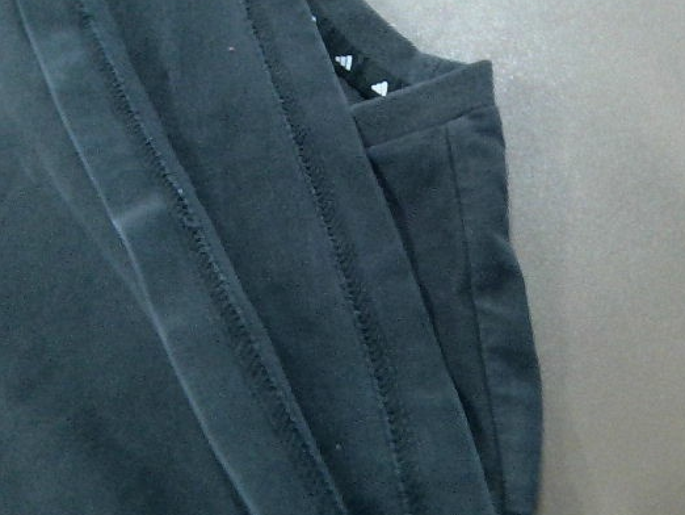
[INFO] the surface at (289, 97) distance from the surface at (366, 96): 0.03 m.
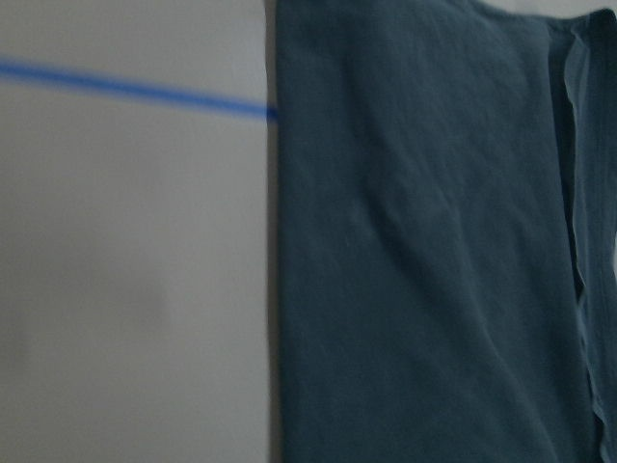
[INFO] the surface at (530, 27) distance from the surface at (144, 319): 0.42 m.
